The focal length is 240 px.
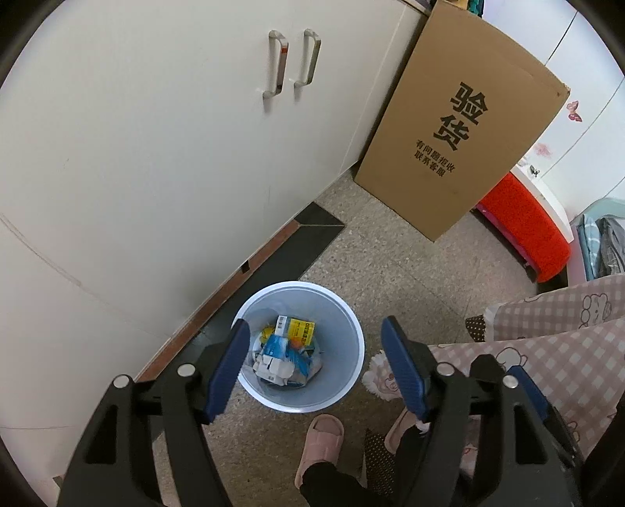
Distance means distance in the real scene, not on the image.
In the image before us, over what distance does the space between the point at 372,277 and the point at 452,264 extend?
401mm

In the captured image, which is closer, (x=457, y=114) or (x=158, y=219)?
(x=158, y=219)

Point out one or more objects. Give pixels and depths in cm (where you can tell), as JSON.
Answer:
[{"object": "tall cardboard box", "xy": [453, 136], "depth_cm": 57.9}, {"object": "red bench", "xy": [524, 226]}, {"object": "pale blue round trash bin", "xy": [344, 374], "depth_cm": 43.6}]

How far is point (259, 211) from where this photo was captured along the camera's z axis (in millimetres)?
528

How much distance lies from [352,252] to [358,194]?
274 millimetres

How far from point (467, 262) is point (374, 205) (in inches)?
19.58

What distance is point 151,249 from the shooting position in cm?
29.1

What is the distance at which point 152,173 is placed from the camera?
0.702ft

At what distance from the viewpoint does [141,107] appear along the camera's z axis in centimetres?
14.4

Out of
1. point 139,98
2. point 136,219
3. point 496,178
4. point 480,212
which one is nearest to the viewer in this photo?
point 139,98

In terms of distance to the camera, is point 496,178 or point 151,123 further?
point 496,178

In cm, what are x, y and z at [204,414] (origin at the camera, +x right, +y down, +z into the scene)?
(-3.4, 4.7, 5.7)

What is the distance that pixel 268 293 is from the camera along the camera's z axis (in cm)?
44.3

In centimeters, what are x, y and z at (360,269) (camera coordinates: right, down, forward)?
(15.3, 3.1, 79.6)

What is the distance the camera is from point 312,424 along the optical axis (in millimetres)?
545

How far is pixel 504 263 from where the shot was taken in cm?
98.7

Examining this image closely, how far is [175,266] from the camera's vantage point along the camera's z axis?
1.220ft

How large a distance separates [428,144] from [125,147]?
0.788 meters
